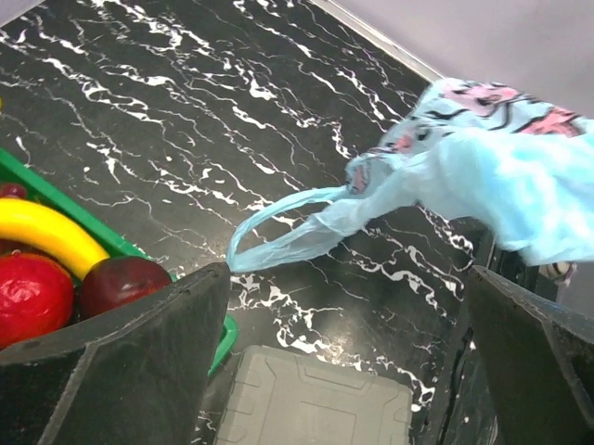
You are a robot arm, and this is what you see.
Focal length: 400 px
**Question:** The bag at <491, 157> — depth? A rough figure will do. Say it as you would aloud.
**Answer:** two hundred forty-four millimetres

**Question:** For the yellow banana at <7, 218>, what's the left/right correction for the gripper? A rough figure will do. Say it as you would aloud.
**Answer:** two hundred ninety-three millimetres left

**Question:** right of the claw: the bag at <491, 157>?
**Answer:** yes

